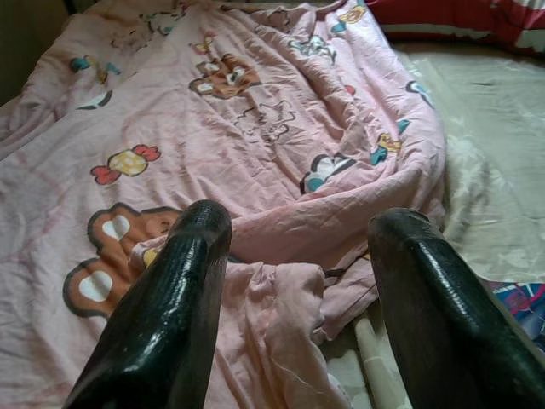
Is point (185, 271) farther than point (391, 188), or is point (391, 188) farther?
point (391, 188)

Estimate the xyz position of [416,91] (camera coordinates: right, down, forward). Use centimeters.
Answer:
(28.5, -23.1, 67.7)

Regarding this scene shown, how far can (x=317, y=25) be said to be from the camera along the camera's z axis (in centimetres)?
100.3

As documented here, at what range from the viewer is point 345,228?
16.56 inches

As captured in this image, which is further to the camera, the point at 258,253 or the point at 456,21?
the point at 456,21

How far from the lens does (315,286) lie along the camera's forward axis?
29.8cm

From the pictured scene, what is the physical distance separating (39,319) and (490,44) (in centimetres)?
116.7

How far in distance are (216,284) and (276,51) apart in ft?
2.97

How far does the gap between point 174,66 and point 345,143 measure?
500 mm

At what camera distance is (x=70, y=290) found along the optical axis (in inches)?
16.06

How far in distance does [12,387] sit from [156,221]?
0.24m

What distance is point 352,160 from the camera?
0.53m

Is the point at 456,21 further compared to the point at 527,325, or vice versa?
the point at 456,21

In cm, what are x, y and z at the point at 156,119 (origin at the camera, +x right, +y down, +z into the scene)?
(-23.0, -17.1, 66.5)

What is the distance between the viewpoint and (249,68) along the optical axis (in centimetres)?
81.0

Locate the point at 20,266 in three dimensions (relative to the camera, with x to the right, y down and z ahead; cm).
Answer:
(-31.6, 7.3, 42.3)

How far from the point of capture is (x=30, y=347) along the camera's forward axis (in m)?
0.36

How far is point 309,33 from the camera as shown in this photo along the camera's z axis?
94.9 centimetres

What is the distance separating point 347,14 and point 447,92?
14.81 inches

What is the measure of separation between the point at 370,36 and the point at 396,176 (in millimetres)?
569

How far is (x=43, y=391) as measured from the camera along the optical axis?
329 millimetres

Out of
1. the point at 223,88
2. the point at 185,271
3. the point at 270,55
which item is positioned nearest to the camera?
the point at 185,271

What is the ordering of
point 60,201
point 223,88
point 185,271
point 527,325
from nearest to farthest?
point 185,271 < point 527,325 < point 60,201 < point 223,88
